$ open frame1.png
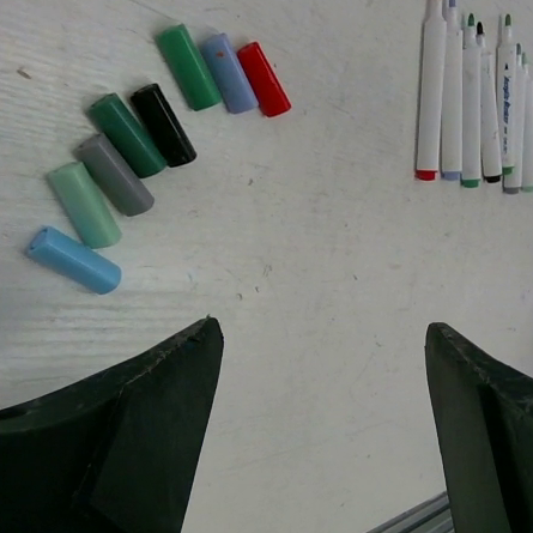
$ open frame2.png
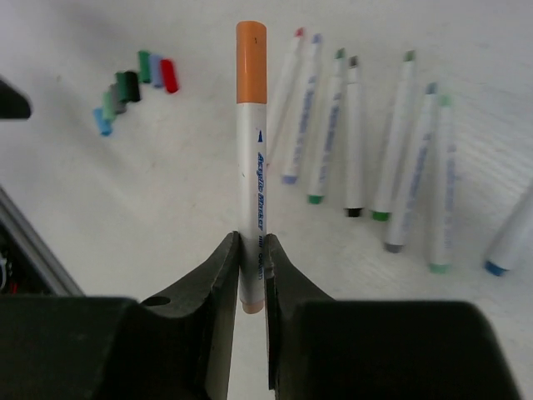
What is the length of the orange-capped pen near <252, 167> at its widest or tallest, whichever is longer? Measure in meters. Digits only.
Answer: 0.123
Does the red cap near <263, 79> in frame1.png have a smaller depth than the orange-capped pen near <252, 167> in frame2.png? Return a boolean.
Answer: false
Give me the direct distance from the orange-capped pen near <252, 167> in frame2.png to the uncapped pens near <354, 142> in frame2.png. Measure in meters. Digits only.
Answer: 0.118
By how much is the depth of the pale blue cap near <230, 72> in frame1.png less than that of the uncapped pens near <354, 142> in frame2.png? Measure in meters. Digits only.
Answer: 0.035
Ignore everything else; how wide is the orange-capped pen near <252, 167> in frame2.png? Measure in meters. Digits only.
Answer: 0.011
